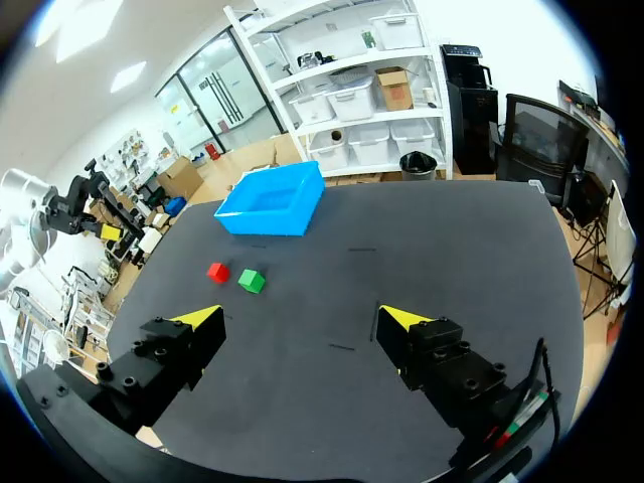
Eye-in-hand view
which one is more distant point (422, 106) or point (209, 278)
Point (422, 106) is further.

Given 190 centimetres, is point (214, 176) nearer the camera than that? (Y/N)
N

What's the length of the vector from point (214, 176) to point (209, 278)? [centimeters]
Estimated: 329.1 centimetres.

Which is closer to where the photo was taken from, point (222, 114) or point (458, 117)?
That's point (458, 117).

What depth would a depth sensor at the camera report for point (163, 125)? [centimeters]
About 350.1 centimetres from the camera.

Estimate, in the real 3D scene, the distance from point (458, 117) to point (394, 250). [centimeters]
That's roughly 147.0 centimetres.

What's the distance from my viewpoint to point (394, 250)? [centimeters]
The camera is 31.7 centimetres from point (394, 250).

